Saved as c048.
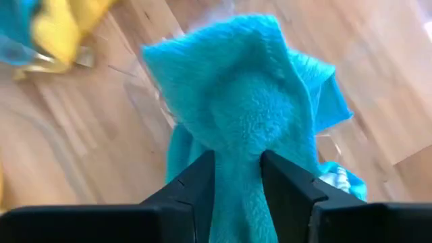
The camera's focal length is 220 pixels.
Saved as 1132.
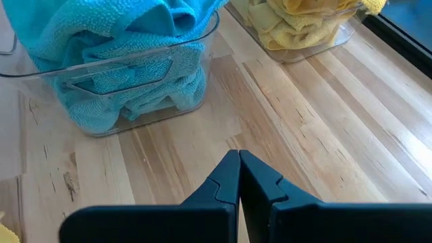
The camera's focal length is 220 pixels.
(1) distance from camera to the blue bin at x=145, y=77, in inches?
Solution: 7.4 in
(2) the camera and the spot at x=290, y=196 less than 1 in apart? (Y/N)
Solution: N
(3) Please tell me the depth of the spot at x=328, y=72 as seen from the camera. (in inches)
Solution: 11.9 in
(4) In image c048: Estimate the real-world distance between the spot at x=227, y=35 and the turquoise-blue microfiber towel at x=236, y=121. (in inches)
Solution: 1.7 in
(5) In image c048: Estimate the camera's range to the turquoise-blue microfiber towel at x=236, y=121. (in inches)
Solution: 4.3 in
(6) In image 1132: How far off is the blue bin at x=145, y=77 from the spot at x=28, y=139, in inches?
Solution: 6.2 in
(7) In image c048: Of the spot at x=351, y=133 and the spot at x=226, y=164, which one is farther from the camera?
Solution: the spot at x=351, y=133
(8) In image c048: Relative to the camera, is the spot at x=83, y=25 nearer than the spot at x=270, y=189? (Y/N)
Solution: N
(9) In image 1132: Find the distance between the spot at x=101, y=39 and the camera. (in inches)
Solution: 6.2 in
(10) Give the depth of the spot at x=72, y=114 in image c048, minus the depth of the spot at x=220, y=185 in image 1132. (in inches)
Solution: 4.8 in
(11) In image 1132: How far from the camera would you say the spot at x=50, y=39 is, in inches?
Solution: 6.1 in
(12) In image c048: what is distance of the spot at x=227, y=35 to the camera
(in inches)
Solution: 4.2 in
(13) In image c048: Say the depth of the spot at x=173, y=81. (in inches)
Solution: 4.6 in
